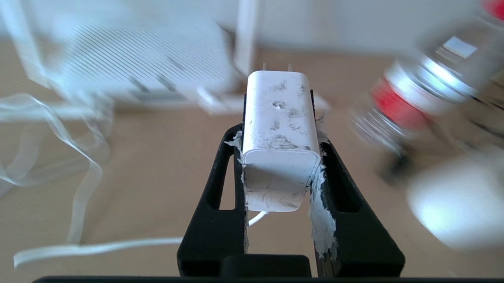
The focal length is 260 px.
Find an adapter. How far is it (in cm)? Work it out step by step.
Pixel: (277, 118)
Edges: (243, 141), (317, 141)
Size in the image = 317 - 243 = 74 px
Real size ≈ 2.8 cm
Distance from the camera = focal length · real size / size in the image = 260 · 2.8 / 74 = 9.8 cm
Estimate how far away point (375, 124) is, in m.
0.337
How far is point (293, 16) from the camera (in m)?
0.404
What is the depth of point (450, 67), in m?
0.248
